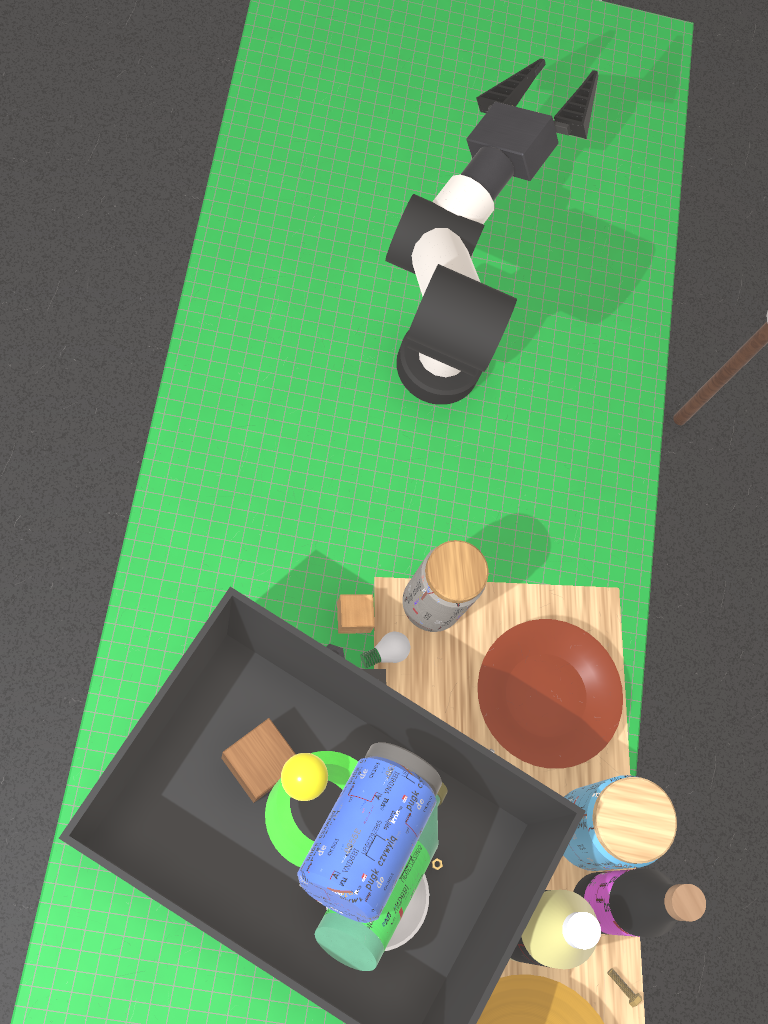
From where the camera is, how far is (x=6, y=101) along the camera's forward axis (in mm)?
2463

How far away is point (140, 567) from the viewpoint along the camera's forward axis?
49.16 inches

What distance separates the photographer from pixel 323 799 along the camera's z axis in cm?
120.0

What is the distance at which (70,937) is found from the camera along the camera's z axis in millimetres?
1128

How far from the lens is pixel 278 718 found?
1.218m

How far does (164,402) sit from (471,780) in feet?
1.722

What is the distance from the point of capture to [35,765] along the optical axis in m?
2.064

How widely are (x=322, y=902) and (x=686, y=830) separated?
134.1 cm

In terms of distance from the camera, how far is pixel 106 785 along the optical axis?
103.4cm

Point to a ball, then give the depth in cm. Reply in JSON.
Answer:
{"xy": [304, 776], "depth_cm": 105.8}

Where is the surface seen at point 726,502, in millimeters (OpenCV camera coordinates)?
(701, -19, 2429)

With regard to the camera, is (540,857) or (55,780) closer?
(540,857)

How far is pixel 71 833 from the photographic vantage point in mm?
1002

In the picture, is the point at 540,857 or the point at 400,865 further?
the point at 540,857

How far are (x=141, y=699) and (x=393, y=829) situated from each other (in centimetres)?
32.8

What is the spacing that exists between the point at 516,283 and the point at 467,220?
0.227 metres

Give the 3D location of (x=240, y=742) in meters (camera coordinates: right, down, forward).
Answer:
(-0.139, 0.223, 1.151)

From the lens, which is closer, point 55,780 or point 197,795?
point 197,795

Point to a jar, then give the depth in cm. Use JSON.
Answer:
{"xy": [621, 824], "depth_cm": 110.1}
